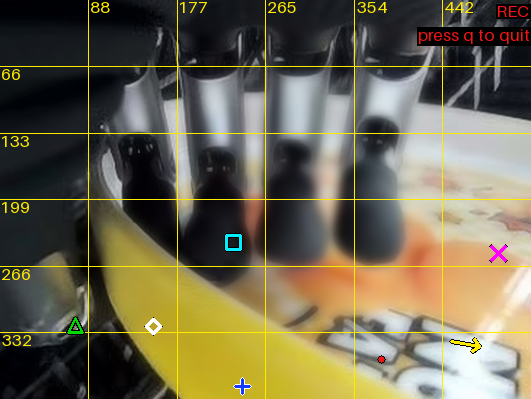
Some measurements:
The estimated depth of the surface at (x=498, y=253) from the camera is 6 inches.
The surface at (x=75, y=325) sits 4 inches from the camera.
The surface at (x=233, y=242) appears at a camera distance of 4 inches.
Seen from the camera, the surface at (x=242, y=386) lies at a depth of 3 inches.
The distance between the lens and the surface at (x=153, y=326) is 3 inches.
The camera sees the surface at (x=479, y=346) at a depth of 4 inches.
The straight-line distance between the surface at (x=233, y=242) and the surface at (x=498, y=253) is 4 inches.
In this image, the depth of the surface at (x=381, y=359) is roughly 4 inches.
